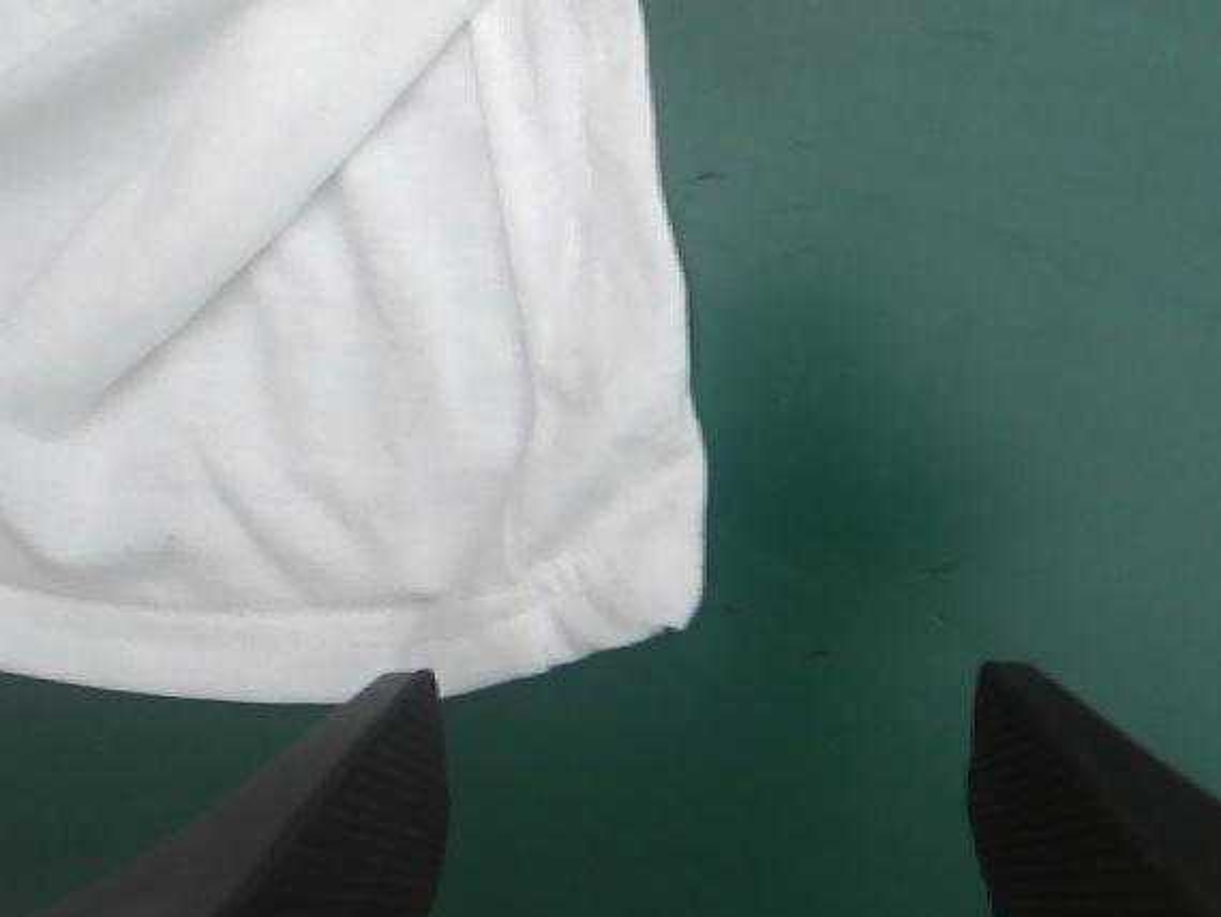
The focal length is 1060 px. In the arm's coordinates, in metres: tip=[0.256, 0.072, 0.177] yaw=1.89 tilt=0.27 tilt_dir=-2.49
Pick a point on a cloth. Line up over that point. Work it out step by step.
Cloth: pixel (350, 418)
Spot straight below the gripper: (731, 570)
Error right in the image ≈ -0.080 m
Error up in the image ≈ 0.030 m
Image right, in the arm's axes = (cos(yaw), sin(yaw)) = (cos(1.89), sin(1.89)) = (-0.314, 0.949)
Image up, in the arm's axes = (-sin(yaw), cos(yaw)) = (-0.949, -0.314)
Move = error right · image right + error up · image up = -0.080 · (-0.314, 0.949) + 0.030 · (-0.949, -0.314) = (-0.003, -0.085) m
New position = tip + move = (0.256, 0.072) + (-0.003, -0.085) = (0.253, -0.013) m
Distance to move = √((-0.003)² + (-0.085)²) = 0.085 m
Lined up to begin with (within 0.02 m)? 0.085 ≥ 0.02, so no
